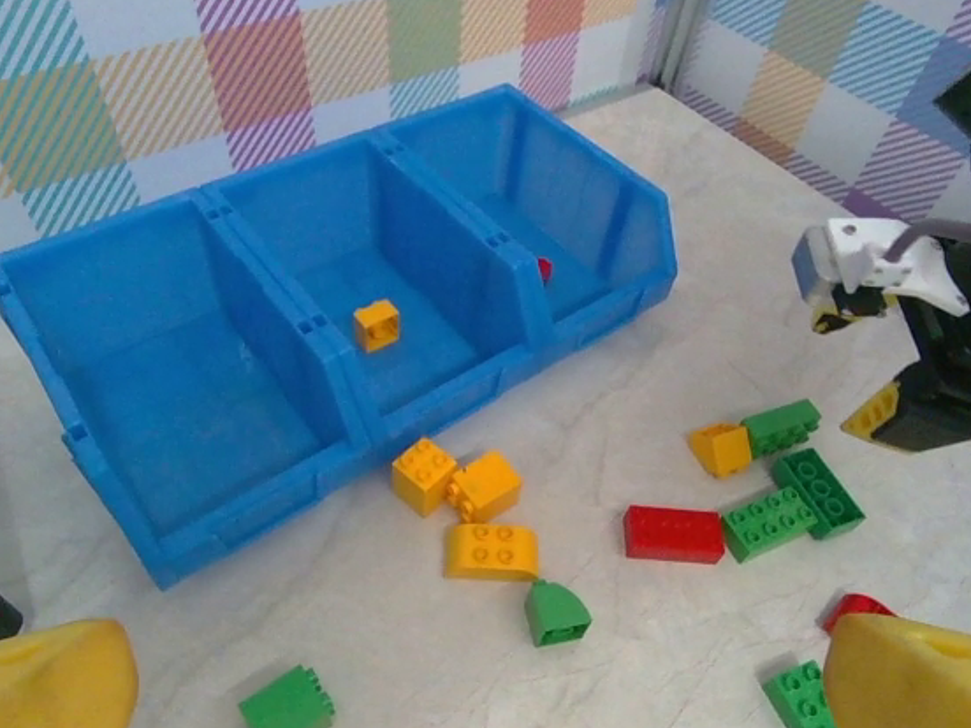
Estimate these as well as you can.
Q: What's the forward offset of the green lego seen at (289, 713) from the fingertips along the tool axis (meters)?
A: 0.191m
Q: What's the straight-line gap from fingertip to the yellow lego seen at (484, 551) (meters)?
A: 0.367m
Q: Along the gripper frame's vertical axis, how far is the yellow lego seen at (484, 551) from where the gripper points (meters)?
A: 0.219m down
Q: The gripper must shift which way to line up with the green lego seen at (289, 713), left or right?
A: left
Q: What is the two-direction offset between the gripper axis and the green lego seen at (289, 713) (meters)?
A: 0.100m left; 0.246m down
